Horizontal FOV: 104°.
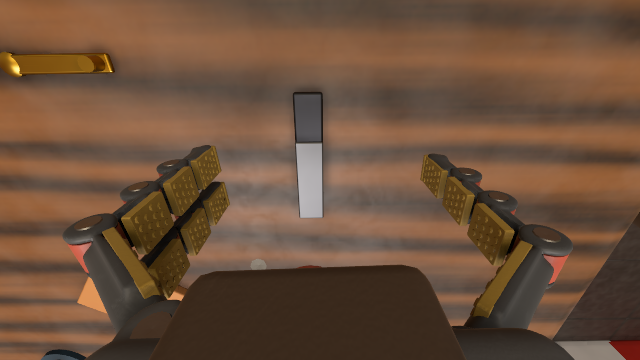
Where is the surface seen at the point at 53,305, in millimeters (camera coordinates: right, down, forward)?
(-310, 146, 292)

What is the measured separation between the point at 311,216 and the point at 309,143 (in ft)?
0.225

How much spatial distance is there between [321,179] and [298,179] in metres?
0.019

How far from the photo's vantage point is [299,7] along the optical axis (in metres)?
0.162

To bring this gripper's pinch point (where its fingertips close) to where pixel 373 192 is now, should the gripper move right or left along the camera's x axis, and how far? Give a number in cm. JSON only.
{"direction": "right", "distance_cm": 4.7}

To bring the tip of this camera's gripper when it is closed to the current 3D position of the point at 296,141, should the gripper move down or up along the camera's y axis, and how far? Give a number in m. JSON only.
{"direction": "up", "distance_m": 0.024}

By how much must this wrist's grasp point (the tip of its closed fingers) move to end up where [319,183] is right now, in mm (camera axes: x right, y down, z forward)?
(-1, 9, 41)

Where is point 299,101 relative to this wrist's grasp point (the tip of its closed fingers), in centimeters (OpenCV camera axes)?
(-1.6, -5.1, 1.4)

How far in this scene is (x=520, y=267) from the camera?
0.256ft

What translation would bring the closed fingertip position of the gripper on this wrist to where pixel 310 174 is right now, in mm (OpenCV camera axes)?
(-9, 1, 37)

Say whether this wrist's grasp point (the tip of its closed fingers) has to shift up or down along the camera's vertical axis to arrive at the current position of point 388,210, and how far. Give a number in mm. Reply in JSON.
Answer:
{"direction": "down", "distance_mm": 34}

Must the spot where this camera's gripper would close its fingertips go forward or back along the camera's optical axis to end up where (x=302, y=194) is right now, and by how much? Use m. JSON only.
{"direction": "forward", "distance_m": 0.046}

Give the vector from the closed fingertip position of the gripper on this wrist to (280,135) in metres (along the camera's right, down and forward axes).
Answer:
(-0.033, -0.030, 0.032)

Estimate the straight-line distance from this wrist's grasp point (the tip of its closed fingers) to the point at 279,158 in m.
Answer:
0.055

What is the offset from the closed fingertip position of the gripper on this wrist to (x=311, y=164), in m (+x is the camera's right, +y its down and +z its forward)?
(-0.008, -0.007, 0.033)

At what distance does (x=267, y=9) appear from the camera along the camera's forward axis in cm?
16.2

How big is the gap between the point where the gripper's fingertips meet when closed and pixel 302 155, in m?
0.036

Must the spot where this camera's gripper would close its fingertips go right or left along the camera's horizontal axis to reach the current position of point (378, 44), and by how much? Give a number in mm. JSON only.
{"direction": "right", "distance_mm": 39}

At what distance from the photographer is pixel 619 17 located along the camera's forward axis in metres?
0.165

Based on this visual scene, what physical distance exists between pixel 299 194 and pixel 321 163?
0.034 meters
